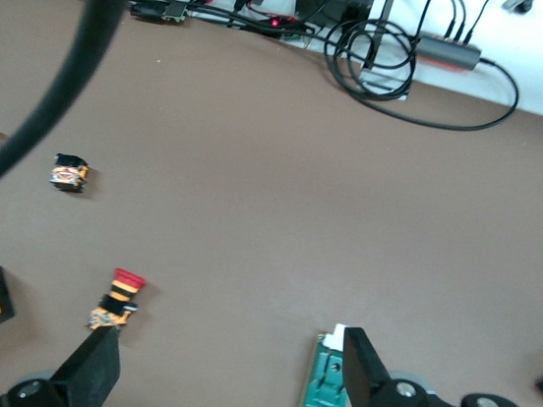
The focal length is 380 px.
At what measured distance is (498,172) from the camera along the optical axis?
0.543m

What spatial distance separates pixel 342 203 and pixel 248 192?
0.421ft

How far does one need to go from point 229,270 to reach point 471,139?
397 mm

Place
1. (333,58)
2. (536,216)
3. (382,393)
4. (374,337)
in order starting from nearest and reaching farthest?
(382,393)
(374,337)
(536,216)
(333,58)

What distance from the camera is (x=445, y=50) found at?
593 millimetres

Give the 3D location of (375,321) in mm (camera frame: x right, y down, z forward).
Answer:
(125, 143, 460)

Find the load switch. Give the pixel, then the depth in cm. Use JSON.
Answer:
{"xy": [321, 405], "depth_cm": 39.5}

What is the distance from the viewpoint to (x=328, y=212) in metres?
0.511

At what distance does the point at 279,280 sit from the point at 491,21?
58.0 centimetres

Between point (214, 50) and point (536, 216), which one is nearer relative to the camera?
point (536, 216)

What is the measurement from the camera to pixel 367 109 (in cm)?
57.5

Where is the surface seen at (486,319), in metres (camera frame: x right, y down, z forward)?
(0.262, 0.141, 0.465)

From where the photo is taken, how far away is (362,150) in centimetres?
54.8

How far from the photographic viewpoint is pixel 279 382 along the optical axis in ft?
1.411

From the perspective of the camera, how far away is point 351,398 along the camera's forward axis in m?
0.137

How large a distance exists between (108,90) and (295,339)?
450 mm

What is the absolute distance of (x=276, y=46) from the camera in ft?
2.011

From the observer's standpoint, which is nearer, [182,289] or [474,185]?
[182,289]
